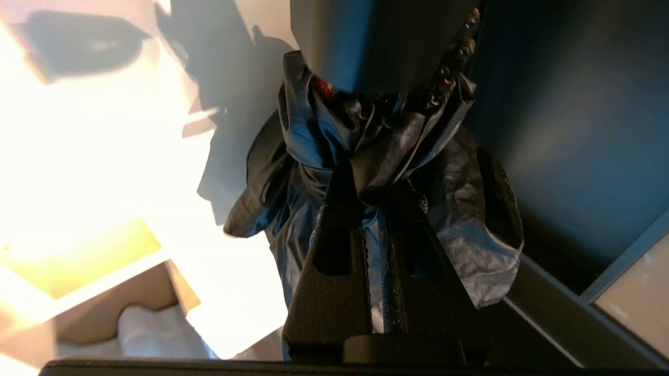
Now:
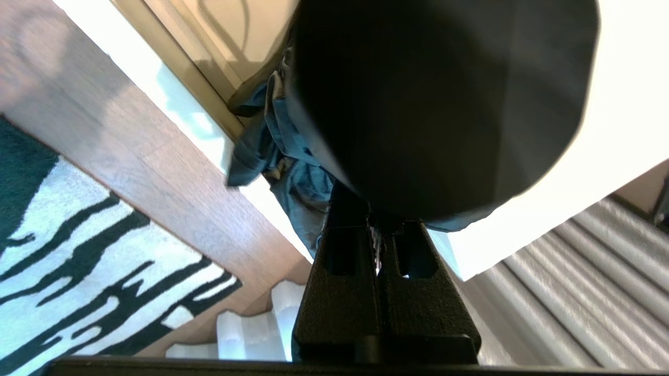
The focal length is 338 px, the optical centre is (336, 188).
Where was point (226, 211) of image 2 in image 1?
out of view
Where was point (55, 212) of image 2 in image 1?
out of view
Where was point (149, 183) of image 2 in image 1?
out of view
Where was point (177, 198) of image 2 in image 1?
out of view
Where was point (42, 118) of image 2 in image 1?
out of view
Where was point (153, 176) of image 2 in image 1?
out of view
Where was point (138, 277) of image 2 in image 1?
out of view
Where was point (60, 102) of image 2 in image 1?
out of view
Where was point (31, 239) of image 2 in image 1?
out of view
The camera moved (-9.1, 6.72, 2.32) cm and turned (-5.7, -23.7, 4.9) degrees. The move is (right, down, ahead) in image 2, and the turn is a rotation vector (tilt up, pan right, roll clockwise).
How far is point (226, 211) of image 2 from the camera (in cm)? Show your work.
In image 1: out of view, so can't triangulate
Estimated depth ≈ 74.2 cm
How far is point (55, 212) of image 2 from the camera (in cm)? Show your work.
In image 1: out of view, so can't triangulate
Estimated depth ≈ 60.4 cm
